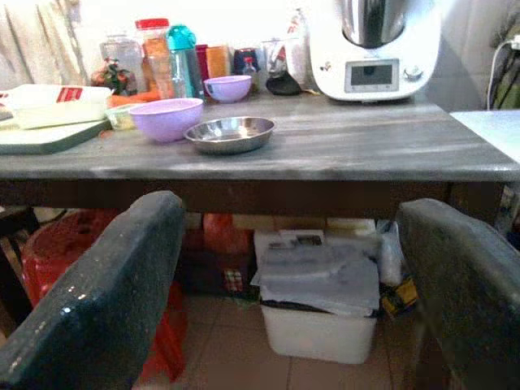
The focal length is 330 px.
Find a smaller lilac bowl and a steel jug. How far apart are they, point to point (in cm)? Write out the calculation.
Smaller lilac bowl: pixel (228, 86), depth ≈ 89.7 cm
Steel jug: pixel (374, 45), depth ≈ 76.0 cm
Gap across the image ≈ 35.3 cm
Depth gap = 89.7 - 76.0 = 13.7 cm
Total distance = √(gap across the image² + depth gap²) = √(35.3² + 13.7²) = 37.9 cm
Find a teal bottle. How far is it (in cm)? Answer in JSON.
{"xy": [183, 49], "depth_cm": 82.5}
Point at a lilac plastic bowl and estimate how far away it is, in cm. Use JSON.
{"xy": [166, 118], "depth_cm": 57.1}
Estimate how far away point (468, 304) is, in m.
0.068
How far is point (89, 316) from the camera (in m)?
0.054
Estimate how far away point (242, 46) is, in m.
1.024
